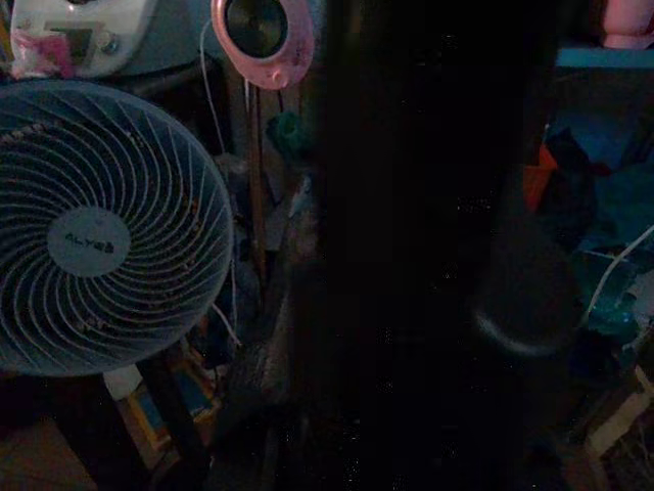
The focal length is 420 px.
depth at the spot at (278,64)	58cm
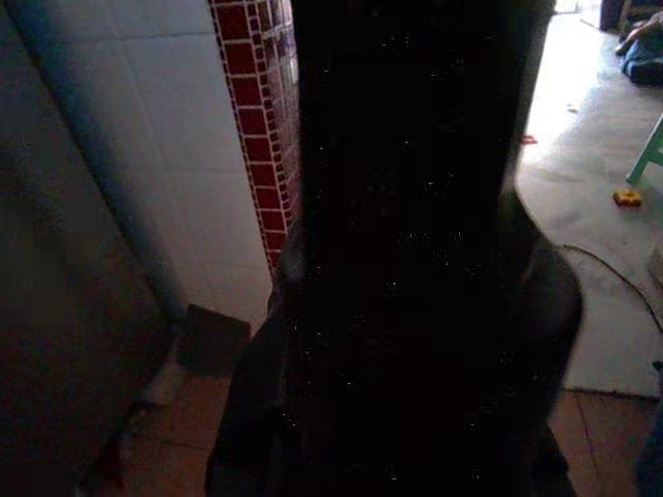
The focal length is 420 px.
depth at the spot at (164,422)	86cm
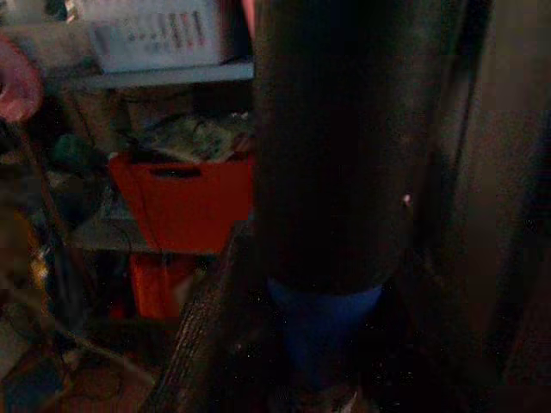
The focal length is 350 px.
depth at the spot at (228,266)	7cm
